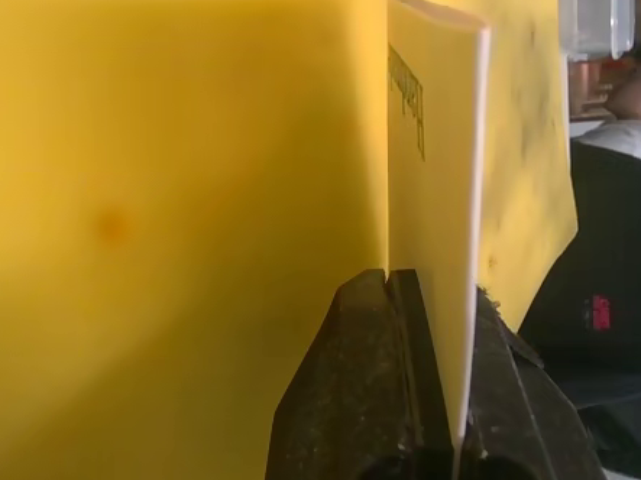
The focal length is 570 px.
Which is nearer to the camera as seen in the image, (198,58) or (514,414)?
(514,414)

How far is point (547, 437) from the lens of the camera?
0.06m

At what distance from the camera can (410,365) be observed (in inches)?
2.58

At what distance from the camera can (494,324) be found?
7.0 centimetres

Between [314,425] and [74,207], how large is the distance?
3.8cm

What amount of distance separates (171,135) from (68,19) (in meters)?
0.02

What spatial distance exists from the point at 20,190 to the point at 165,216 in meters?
0.02

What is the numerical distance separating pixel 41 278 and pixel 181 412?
0.087 ft

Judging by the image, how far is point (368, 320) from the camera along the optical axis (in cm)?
7.4

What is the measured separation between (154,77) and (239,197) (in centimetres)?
2.1

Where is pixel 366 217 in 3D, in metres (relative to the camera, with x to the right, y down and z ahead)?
(0.009, -0.004, 0.114)

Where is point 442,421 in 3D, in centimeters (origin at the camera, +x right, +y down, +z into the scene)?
(1.3, 1.9, 6.0)

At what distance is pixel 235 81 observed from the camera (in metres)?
0.09

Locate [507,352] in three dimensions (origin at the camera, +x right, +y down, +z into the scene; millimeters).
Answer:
(22, 13, 66)

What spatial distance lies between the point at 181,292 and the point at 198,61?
3.3 centimetres

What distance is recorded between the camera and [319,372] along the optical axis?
0.223 ft

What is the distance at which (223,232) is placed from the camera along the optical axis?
85 millimetres

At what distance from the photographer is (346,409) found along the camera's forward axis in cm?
6.2

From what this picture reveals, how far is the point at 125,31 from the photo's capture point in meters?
0.07
